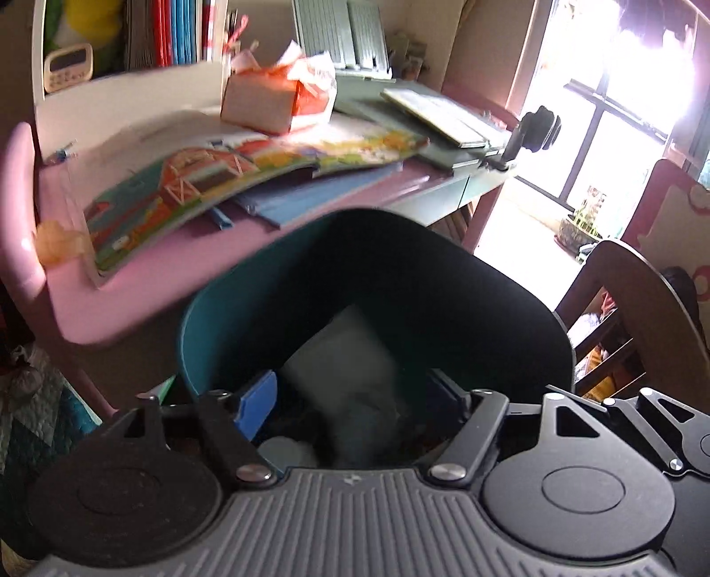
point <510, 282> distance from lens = 0.25 m
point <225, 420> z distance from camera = 0.08 m
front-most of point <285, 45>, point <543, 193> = point <285, 45>
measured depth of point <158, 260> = 0.19 m
